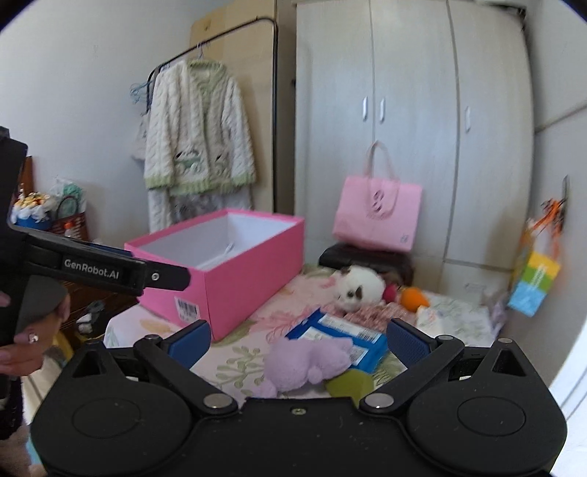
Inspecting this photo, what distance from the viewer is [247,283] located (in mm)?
399

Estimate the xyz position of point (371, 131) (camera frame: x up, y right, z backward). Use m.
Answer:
(0.528, 0.299, -1.001)

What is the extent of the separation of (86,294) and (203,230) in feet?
3.006

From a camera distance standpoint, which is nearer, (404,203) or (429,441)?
(429,441)

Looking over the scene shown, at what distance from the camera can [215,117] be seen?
3.651ft

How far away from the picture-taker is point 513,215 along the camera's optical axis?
85.4 cm

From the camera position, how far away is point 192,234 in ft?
1.762

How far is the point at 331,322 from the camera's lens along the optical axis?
377mm

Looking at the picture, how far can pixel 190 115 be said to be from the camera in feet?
3.288

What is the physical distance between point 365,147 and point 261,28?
0.937 metres

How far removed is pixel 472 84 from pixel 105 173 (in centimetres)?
188.7

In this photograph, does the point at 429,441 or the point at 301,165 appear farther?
the point at 301,165

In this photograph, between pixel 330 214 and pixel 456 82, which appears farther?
pixel 330 214

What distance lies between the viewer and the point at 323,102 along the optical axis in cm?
103.1

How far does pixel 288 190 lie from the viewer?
145.4 centimetres

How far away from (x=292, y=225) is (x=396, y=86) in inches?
33.26

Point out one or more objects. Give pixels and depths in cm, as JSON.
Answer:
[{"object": "robe", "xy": [198, 139], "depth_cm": 105.7}]

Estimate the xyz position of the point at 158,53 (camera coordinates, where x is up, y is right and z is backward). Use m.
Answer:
(1.343, -0.897, -1.207)
